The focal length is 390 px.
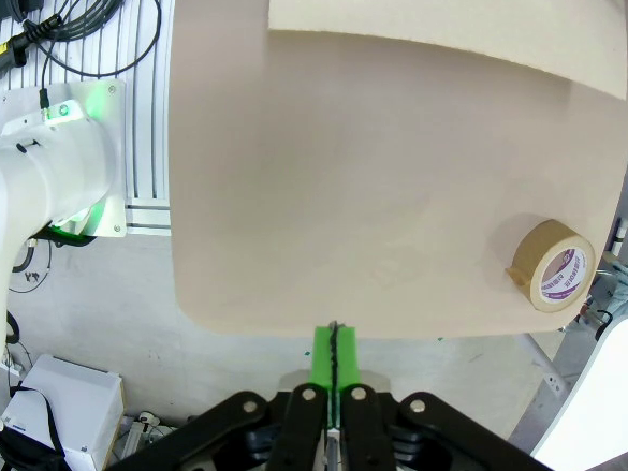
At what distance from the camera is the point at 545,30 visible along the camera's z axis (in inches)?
9.63

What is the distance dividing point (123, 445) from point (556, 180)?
209.4 cm

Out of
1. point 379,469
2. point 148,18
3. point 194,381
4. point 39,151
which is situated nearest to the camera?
point 379,469

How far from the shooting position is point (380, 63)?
35.5cm

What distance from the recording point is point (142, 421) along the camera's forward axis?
1.65 m

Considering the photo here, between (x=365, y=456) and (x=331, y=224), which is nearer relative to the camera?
(x=365, y=456)

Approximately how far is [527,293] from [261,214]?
336mm

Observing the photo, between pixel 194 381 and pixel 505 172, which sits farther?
pixel 194 381

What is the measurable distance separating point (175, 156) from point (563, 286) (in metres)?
0.51

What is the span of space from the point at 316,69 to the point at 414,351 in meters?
1.52

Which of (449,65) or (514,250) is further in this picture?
(514,250)

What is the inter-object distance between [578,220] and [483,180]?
0.571 ft

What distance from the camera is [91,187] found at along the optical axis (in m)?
0.45

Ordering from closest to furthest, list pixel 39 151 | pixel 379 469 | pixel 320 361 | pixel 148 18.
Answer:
1. pixel 379 469
2. pixel 320 361
3. pixel 39 151
4. pixel 148 18

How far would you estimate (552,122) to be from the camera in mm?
386

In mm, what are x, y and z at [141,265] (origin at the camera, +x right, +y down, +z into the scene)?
(-676, 116, 1395)

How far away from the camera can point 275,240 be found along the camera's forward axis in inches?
16.52

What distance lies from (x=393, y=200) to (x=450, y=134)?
0.315 feet

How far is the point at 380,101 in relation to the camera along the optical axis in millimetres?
370

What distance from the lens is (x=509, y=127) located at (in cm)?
38.6

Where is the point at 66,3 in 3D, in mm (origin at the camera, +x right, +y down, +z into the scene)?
(-363, -343, 403)

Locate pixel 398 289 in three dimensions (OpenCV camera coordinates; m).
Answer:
(0.103, 0.065, 0.455)

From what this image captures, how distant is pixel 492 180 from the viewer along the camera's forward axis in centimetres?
41.0
